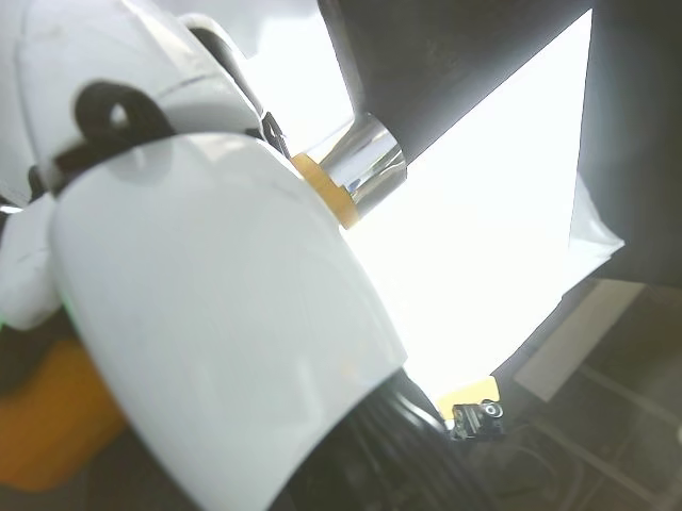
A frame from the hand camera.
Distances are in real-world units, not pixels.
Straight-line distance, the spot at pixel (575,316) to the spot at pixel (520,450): 0.84 meters.
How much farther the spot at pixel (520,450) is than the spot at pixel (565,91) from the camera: 1.59 meters.
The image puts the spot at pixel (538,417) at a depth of 2.03 meters.
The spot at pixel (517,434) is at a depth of 2.03 meters.
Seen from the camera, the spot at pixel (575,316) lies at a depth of 1.86 meters.
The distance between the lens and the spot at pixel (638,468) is 1.79 meters.
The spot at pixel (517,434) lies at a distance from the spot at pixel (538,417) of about 0.16 meters.
